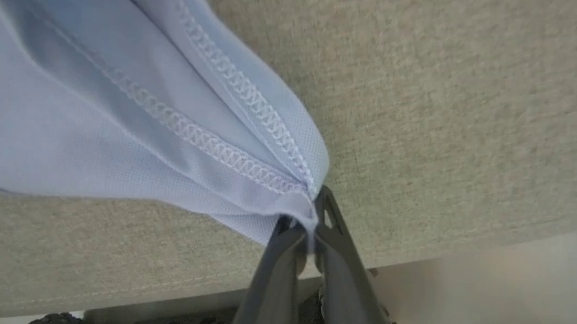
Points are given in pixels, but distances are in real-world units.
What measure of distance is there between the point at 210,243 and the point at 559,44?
168 mm

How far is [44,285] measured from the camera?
5.94 inches

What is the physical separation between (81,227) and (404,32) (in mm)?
165

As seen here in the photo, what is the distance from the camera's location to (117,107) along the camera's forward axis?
99 mm

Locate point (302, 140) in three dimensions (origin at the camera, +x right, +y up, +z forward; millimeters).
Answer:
(5, 8, 96)

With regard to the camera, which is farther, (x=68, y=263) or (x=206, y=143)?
(x=68, y=263)

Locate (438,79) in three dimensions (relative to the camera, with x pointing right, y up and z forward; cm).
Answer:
(5.8, 3.2, 10.0)

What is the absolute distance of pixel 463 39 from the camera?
0.096 meters

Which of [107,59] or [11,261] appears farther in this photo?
[11,261]

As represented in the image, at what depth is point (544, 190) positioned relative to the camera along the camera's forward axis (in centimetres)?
10.9

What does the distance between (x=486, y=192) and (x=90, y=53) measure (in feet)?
0.534

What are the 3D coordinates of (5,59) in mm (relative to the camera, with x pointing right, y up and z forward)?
(-100, 36, 98)

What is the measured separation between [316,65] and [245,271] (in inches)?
3.92

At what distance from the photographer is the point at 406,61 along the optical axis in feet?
0.327

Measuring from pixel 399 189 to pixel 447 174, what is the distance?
0.021m

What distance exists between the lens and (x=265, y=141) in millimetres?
98

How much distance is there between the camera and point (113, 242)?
0.137 m

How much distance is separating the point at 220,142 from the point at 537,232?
147 millimetres

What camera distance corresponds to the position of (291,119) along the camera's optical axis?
9.4cm

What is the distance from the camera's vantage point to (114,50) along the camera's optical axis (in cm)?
9.5
